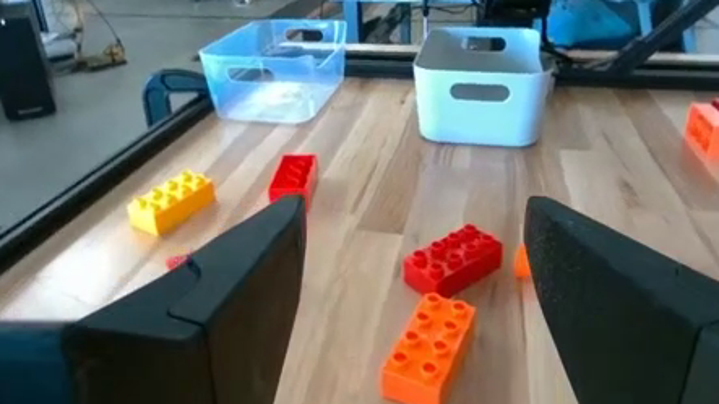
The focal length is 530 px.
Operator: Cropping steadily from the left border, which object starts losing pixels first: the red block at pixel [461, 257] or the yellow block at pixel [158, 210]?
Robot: the yellow block
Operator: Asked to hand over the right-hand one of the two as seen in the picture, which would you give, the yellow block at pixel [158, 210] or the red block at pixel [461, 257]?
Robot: the red block
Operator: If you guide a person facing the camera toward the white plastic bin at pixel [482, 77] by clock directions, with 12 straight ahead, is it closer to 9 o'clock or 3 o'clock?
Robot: 9 o'clock
